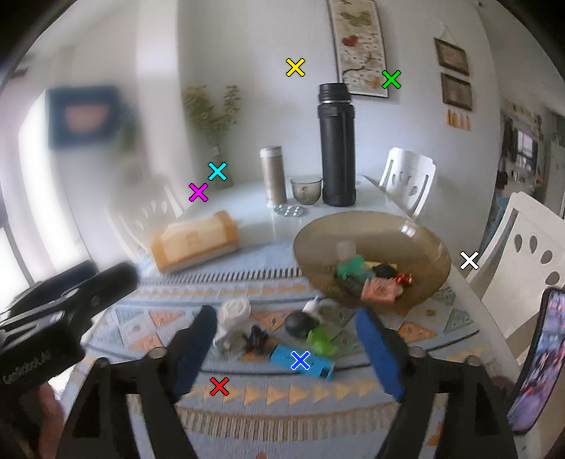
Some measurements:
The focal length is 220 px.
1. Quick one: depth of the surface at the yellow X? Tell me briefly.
Estimated at 73.3 centimeters.
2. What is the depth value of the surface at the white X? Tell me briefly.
The surface at the white X sits about 129.2 centimeters away.
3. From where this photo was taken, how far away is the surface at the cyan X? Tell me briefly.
I'd say 96.3 centimeters.
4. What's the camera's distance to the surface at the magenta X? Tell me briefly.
The depth is 91.0 centimeters.
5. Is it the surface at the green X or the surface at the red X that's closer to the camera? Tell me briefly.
The nearer one is the surface at the red X.
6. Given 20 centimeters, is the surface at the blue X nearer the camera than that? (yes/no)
No.
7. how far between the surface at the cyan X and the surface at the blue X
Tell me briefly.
About 95.3 centimeters apart.
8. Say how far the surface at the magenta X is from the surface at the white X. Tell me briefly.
~195.2 centimeters
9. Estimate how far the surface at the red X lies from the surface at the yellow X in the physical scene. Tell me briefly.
Approximately 113.7 centimeters.
